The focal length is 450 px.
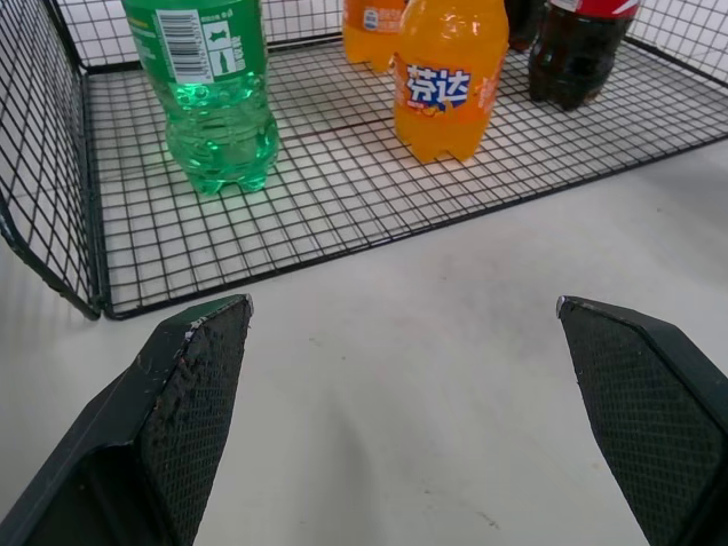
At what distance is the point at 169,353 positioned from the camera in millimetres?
70

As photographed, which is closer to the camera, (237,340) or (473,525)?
(237,340)

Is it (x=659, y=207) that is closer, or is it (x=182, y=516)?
(x=182, y=516)

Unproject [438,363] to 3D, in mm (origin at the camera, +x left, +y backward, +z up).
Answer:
(-31, -186, -37)

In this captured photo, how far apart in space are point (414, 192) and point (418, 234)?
1.54 inches

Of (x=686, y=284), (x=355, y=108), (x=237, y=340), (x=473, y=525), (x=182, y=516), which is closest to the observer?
(x=182, y=516)

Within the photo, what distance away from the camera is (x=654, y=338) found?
0.238ft

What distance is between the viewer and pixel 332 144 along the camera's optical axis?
303mm

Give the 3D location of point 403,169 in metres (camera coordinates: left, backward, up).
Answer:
(-0.025, -0.286, 0.065)

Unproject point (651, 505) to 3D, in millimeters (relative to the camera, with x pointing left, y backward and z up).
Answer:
(-45, -70, -37)

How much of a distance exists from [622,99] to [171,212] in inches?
13.67

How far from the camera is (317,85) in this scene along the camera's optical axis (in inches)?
14.13

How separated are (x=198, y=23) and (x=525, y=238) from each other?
190 millimetres

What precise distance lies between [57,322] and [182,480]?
163mm

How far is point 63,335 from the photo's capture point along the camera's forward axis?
7.36 inches

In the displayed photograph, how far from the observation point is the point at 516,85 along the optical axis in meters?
0.366

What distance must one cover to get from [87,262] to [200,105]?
96 millimetres

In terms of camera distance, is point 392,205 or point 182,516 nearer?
point 182,516

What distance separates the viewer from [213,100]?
0.228 meters

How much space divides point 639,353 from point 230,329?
0.074m

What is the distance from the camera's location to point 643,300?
0.702 feet

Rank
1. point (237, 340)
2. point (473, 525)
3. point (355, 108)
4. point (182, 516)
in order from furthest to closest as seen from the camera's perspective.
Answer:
point (355, 108) > point (473, 525) > point (237, 340) > point (182, 516)

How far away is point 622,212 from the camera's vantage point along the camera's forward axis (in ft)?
0.850
